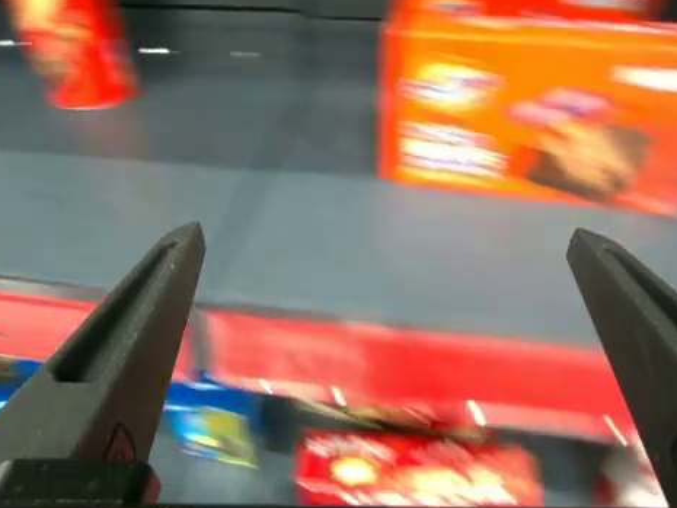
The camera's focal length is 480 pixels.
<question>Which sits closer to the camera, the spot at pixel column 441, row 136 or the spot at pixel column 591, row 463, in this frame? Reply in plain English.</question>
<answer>Checking the spot at pixel column 441, row 136 against the spot at pixel column 591, row 463, the one with less depth is the spot at pixel column 441, row 136.</answer>
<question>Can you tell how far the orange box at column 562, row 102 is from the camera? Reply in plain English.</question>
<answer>In this image, the depth of the orange box at column 562, row 102 is roughly 0.280 m.</answer>
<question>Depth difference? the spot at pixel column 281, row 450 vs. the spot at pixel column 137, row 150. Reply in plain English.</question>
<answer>Relative to the spot at pixel column 137, row 150, the spot at pixel column 281, row 450 is further back by 0.224 m.</answer>
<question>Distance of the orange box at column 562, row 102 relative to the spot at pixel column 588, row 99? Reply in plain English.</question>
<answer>Measured in 3D, the distance from the spot at pixel column 588, row 99 to the orange box at column 562, row 102 is 0.015 m.</answer>
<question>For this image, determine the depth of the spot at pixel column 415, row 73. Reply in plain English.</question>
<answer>The z-distance from the camera to the spot at pixel column 415, row 73 is 0.282 m.</answer>
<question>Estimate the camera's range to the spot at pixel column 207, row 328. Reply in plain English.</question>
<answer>The range from the camera to the spot at pixel column 207, row 328 is 0.249 m.</answer>
